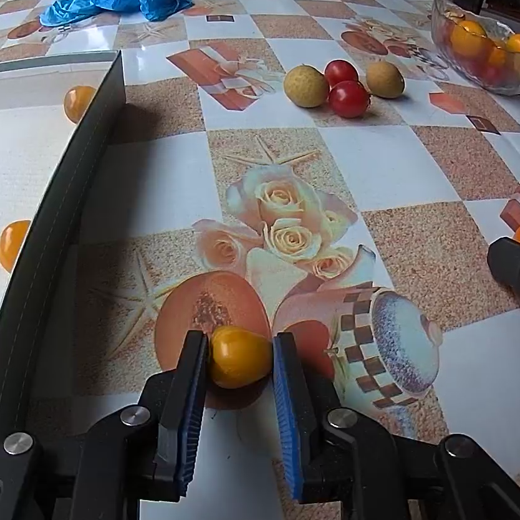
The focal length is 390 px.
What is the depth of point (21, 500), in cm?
5.0
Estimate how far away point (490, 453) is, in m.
0.104
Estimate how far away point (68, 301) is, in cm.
13.7
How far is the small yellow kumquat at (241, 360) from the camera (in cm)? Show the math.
Real span ≈ 1.9 cm
Endpoints: (241, 327), (241, 388)
Apparent span = 388 − 327 = 61 px
Depth = focal length × real span ÷ apparent span = 390 × 1.9 ÷ 61 = 12.1 cm
